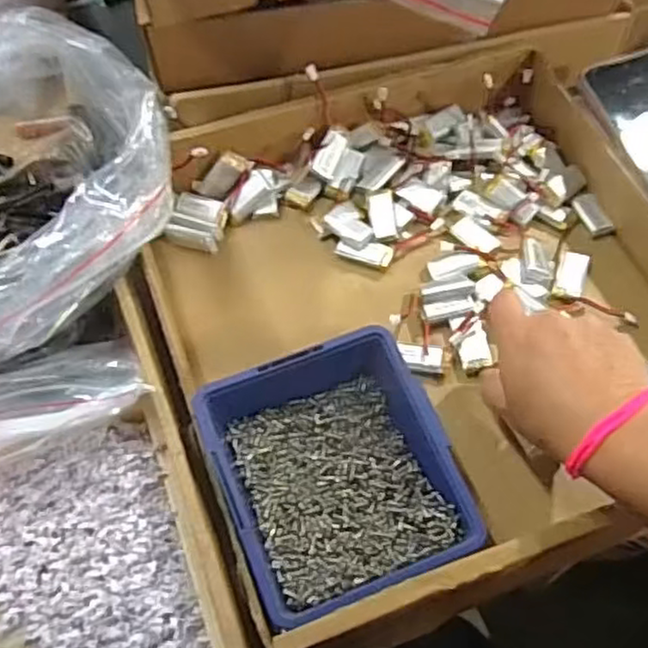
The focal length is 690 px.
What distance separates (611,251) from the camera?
51.8cm

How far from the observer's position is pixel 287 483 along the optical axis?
389 millimetres

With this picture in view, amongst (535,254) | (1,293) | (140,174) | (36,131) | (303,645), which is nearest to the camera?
(303,645)

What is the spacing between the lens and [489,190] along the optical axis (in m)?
0.539

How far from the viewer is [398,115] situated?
1.865 feet

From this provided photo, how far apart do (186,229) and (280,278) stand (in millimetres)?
76

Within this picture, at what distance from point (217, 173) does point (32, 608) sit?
1.069 feet

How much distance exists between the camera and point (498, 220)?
0.528 meters

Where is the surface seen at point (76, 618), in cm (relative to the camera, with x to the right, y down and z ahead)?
(-13.5, 16.0, 36.4)

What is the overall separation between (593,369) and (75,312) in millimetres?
308

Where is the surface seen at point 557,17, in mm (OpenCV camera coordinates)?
(180, -234, 557)

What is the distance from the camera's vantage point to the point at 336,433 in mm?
412

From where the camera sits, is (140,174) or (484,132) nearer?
(140,174)

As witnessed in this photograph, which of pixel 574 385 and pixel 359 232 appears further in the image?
pixel 359 232

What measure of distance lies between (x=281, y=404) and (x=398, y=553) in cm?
11.2

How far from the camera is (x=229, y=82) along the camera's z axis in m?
0.560

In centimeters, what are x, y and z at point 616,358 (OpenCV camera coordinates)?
(14.9, 1.8, 34.8)

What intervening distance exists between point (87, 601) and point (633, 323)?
392mm

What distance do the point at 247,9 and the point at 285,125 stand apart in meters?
0.081

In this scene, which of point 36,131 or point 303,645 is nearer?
point 303,645

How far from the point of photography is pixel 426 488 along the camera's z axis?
38.5cm

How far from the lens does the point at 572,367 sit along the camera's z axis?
1.162 ft

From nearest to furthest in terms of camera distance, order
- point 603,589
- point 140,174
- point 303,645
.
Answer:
point 303,645 → point 140,174 → point 603,589
